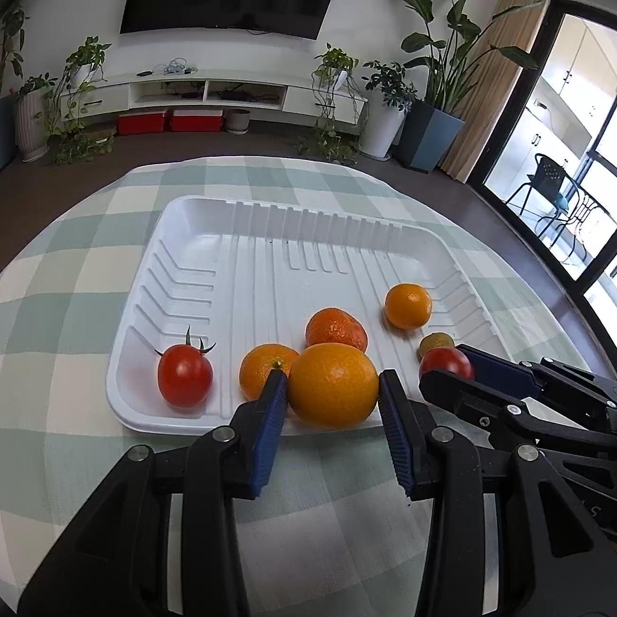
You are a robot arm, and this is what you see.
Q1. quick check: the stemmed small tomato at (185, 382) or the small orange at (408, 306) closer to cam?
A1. stemmed small tomato

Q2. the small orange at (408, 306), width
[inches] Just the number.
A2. 1.5

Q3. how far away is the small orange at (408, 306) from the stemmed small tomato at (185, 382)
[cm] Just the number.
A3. 16.5

